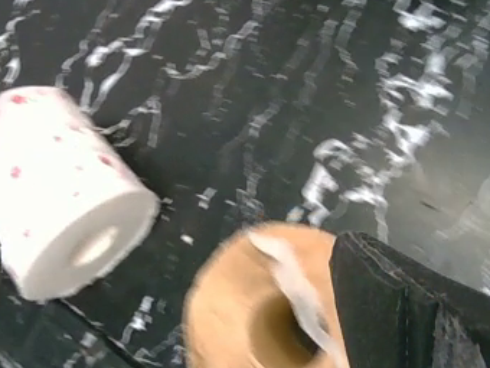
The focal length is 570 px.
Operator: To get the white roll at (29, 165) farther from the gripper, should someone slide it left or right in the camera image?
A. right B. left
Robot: B
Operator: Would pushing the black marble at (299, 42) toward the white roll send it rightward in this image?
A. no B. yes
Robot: A
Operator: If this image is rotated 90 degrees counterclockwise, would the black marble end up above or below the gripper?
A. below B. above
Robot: B
